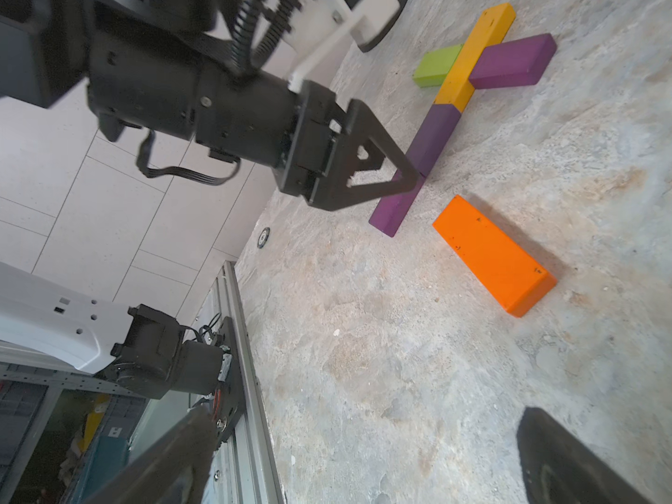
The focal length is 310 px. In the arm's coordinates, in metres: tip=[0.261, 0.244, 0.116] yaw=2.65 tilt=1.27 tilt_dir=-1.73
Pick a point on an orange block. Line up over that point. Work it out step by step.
Orange block: pixel (517, 280)
Where the gripper would land: (526, 453)
Offset right in the image ≈ 0.026 m, after correcting for the viewing angle (in raw pixels, the point is left of the landing spot)
Offset up in the image ≈ 0.073 m
Image right, in the arm's axes = (cos(yaw), sin(yaw)) = (cos(2.65), sin(2.65)) = (-0.882, 0.472)
Image up, in the arm's axes = (-sin(yaw), cos(yaw)) = (-0.472, -0.882)
Move = offset right · image right + offset up · image up = 0.026 · (-0.882, 0.472) + 0.073 · (-0.472, -0.882) = (-0.057, -0.052) m
Goal = tip + move = (0.261, 0.244) + (-0.057, -0.052) = (0.204, 0.192) m
Distance to move = √((-0.057)² + (-0.052)²) = 0.077 m
Lined up to begin with (within 0.02 m)? 0.077 ≥ 0.02, so no
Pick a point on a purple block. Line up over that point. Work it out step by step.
Purple block: pixel (511, 63)
Where the gripper would land: (526, 453)
Offset right in the image ≈ 0.073 m, after correcting for the viewing angle (in raw pixels, the point is left of the landing spot)
Offset up in the image ≈ 0.231 m
Image right, in the arm's axes = (cos(yaw), sin(yaw)) = (cos(2.65), sin(2.65)) = (-0.882, 0.472)
Image up, in the arm's axes = (-sin(yaw), cos(yaw)) = (-0.472, -0.882)
Move = offset right · image right + offset up · image up = 0.073 · (-0.882, 0.472) + 0.231 · (-0.472, -0.882) = (-0.173, -0.169) m
Goal = tip + move = (0.261, 0.244) + (-0.173, -0.169) = (0.088, 0.075) m
Distance to move = √((-0.173)² + (-0.169)²) = 0.242 m
Lined up to begin with (within 0.02 m)? 0.242 ≥ 0.02, so no
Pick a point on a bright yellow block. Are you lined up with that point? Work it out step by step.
Bright yellow block: pixel (495, 21)
Where the gripper would land: (526, 453)
Offset right in the image ≈ 0.078 m, after correcting for the viewing angle (in raw pixels, the point is left of the landing spot)
Offset up in the image ≈ 0.293 m
Image right, in the arm's axes = (cos(yaw), sin(yaw)) = (cos(2.65), sin(2.65)) = (-0.882, 0.472)
Image up, in the arm's axes = (-sin(yaw), cos(yaw)) = (-0.472, -0.882)
Move = offset right · image right + offset up · image up = 0.078 · (-0.882, 0.472) + 0.293 · (-0.472, -0.882) = (-0.207, -0.222) m
Goal = tip + move = (0.261, 0.244) + (-0.207, -0.222) = (0.054, 0.022) m
Distance to move = √((-0.207)² + (-0.222)²) = 0.304 m
Lined up (within 0.02 m)? 0.304 ≥ 0.02, so no
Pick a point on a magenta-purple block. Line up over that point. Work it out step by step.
Magenta-purple block: pixel (393, 206)
Where the gripper would land: (526, 453)
Offset right in the image ≈ -0.058 m
Offset up in the image ≈ 0.182 m
Image right, in the arm's axes = (cos(yaw), sin(yaw)) = (cos(2.65), sin(2.65)) = (-0.882, 0.472)
Image up, in the arm's axes = (-sin(yaw), cos(yaw)) = (-0.472, -0.882)
Move = offset right · image right + offset up · image up = -0.058 · (-0.882, 0.472) + 0.182 · (-0.472, -0.882) = (-0.035, -0.188) m
Goal = tip + move = (0.261, 0.244) + (-0.035, -0.188) = (0.226, 0.056) m
Distance to move = √((-0.035)² + (-0.188)²) = 0.191 m
Lined up to begin with (within 0.02 m)? 0.191 ≥ 0.02, so no
